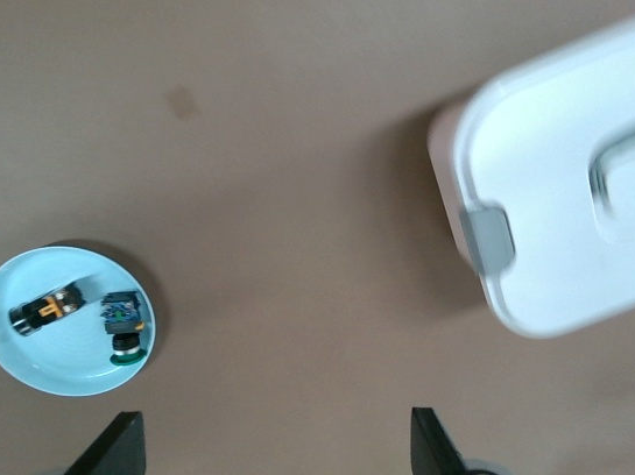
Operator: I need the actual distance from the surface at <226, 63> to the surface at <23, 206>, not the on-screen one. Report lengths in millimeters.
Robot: 262 mm
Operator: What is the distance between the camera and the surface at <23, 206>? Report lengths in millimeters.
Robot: 469 mm
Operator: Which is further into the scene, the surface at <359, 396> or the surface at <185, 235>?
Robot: the surface at <359, 396>
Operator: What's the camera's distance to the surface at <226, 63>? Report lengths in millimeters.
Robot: 453 mm
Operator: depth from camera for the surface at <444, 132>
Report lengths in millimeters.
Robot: 402 mm
